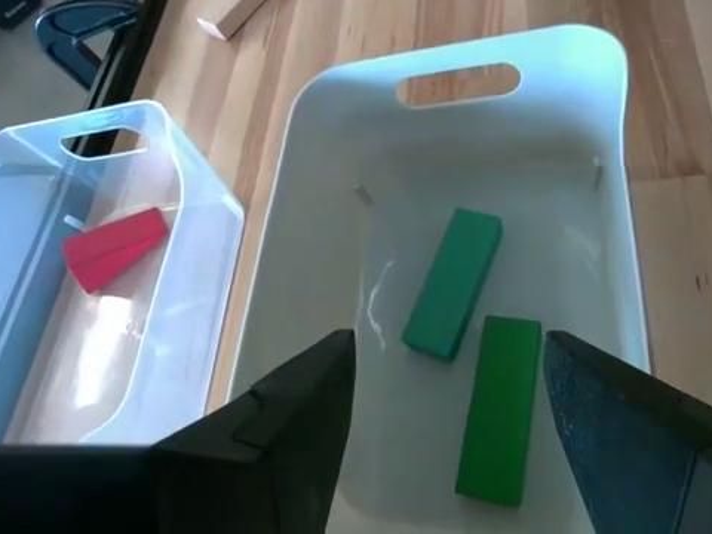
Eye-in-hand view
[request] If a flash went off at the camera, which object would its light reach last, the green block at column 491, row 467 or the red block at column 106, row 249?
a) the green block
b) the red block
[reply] b) the red block
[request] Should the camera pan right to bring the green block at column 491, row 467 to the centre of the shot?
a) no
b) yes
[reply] b) yes
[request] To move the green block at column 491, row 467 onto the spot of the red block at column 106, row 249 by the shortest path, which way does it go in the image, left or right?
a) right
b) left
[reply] b) left
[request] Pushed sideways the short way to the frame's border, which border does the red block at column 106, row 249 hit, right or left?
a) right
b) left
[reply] b) left
